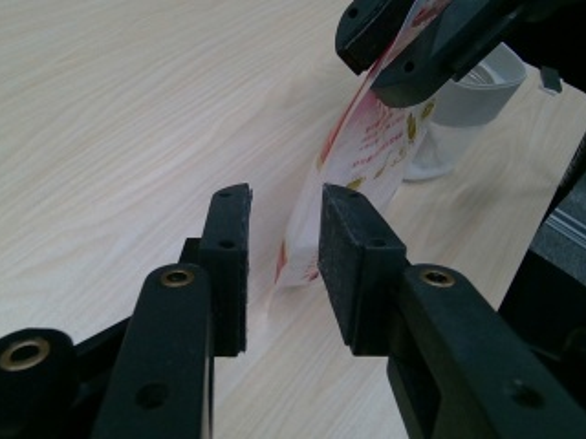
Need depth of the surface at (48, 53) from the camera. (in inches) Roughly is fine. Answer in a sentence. In camera coordinates, the surface at (48, 53) has a depth of 14 inches.
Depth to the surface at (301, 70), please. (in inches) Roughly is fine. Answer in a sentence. Looking through the camera, the surface at (301, 70) is about 17 inches away.
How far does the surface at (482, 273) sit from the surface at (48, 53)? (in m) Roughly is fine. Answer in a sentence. distance from the surface at (48, 53) to the surface at (482, 273) is roughly 0.43 metres
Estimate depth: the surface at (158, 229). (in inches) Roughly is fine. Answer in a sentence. The z-distance from the camera to the surface at (158, 229) is 11 inches.
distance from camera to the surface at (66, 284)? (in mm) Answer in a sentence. Looking through the camera, the surface at (66, 284) is about 243 millimetres away.
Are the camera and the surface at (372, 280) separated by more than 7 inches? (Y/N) N
